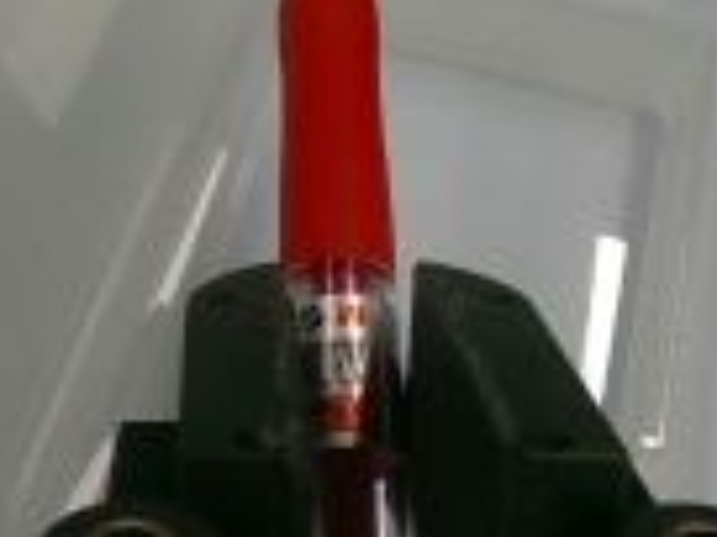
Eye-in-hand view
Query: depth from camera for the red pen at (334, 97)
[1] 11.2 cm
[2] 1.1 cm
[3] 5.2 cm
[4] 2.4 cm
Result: [1]
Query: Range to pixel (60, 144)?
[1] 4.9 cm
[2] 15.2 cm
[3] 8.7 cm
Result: [2]
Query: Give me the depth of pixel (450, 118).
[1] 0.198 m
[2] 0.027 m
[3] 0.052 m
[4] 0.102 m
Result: [1]
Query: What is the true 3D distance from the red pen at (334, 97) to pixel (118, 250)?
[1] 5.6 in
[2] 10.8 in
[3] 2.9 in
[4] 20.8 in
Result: [3]
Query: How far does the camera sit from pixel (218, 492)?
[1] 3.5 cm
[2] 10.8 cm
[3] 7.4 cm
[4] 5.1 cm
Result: [3]
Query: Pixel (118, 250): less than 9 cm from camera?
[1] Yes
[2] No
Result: [2]
